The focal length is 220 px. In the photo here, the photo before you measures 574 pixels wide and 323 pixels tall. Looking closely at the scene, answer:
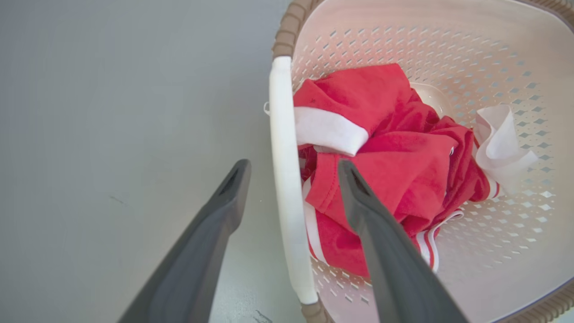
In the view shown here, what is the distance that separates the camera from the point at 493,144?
7.72 inches

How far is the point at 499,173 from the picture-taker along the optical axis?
0.191m

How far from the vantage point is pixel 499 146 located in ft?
0.641
